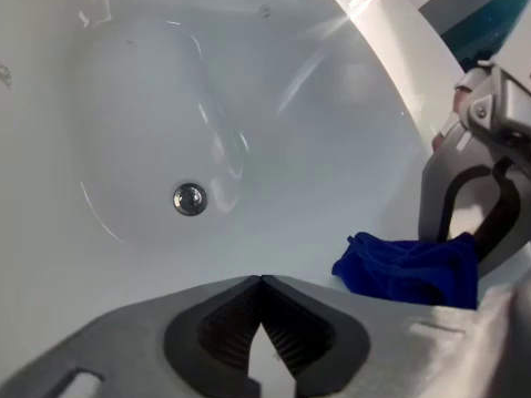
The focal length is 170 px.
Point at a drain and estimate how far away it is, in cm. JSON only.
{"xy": [189, 197], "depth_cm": 33.2}
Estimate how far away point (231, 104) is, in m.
0.35
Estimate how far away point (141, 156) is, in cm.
30.6
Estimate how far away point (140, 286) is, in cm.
26.3
